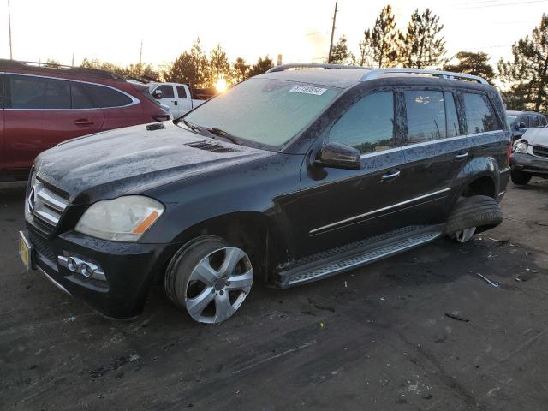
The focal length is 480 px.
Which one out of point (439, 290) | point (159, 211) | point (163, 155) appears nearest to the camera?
point (159, 211)

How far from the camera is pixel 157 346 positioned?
289 cm

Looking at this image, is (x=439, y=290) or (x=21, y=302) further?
(x=439, y=290)

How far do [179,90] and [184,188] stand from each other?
60.8 ft

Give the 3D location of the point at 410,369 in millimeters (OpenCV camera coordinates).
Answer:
(810, 972, 2832)

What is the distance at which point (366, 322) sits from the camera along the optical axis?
11.0ft

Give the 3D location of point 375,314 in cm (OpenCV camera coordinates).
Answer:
(74, 79, 348)

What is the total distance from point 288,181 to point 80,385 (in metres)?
1.73

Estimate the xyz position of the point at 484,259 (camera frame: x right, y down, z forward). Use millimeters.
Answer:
(2135, 544, 4852)

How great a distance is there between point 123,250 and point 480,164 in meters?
3.65

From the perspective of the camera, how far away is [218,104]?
4.41 m

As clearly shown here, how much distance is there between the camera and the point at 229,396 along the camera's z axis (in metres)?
2.49

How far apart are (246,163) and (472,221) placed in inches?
105

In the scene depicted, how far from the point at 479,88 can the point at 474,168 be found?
920mm

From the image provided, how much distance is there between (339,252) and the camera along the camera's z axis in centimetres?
371

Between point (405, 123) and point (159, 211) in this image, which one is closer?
point (159, 211)

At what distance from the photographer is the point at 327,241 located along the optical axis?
11.8 feet

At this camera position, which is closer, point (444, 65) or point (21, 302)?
point (21, 302)

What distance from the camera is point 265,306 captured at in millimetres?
3484

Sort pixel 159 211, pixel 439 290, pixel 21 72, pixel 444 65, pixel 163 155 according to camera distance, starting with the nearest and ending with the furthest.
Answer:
pixel 159 211, pixel 163 155, pixel 439 290, pixel 21 72, pixel 444 65

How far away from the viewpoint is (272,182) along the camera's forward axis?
317cm

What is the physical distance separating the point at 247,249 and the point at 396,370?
1.27 meters

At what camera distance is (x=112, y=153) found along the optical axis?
3.33 metres
